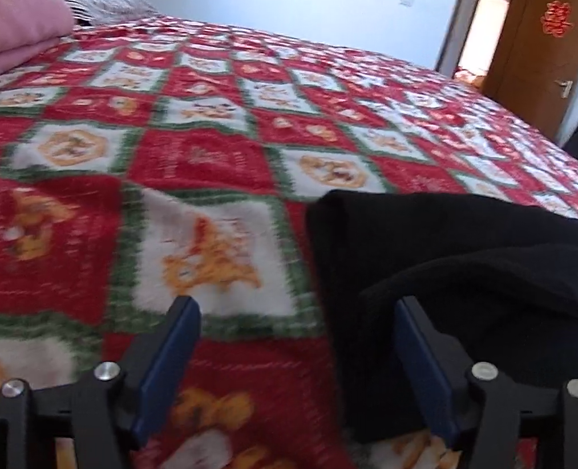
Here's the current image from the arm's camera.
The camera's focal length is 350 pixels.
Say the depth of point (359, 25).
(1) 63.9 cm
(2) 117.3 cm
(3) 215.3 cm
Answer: 3
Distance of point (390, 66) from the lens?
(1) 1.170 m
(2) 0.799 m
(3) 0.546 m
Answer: 1
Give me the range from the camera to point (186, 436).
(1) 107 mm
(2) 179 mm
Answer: 1
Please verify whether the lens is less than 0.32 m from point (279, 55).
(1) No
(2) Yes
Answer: 1
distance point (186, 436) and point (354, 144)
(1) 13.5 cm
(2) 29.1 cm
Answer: 2
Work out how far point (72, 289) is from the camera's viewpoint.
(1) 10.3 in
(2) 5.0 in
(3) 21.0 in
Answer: 2
